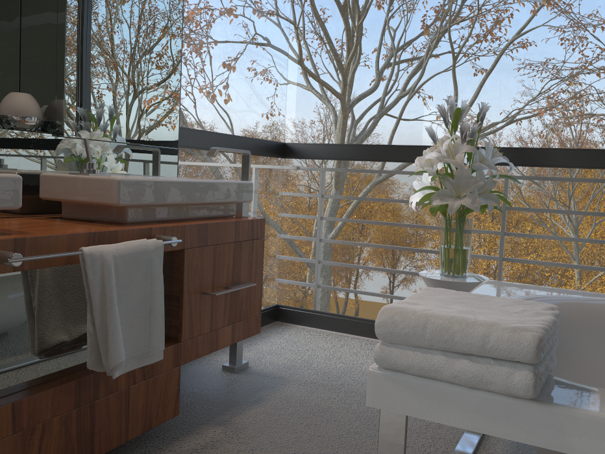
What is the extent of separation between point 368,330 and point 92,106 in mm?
1907

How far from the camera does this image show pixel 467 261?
2.50 m

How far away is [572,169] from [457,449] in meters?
31.6

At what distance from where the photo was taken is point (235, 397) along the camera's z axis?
90.7 inches

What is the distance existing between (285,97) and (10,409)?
4.82 meters

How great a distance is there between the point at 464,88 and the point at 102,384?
4.15 metres

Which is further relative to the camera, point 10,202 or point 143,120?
point 143,120

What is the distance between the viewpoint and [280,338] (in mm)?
3153

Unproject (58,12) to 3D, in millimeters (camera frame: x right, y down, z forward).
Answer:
(-838, -737, 1985)

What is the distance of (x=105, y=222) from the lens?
1.86 m

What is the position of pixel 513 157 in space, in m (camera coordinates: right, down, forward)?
(1.04, -0.34, 2.83)

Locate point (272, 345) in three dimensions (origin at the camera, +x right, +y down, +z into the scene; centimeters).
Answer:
(-15, 62, 301)

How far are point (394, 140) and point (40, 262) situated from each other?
429 cm

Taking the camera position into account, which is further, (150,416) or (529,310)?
(150,416)

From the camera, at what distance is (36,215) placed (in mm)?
1958

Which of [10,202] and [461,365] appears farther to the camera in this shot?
[10,202]

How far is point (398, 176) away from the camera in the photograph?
518 cm

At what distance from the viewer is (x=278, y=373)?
2596 mm

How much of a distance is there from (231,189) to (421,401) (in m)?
1.32

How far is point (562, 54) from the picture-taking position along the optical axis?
4.44m

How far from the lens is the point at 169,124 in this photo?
250 cm

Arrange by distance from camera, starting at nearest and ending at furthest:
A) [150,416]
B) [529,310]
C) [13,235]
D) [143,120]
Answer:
[529,310] < [13,235] < [150,416] < [143,120]

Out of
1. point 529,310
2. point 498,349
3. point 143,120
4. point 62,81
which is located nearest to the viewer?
point 498,349
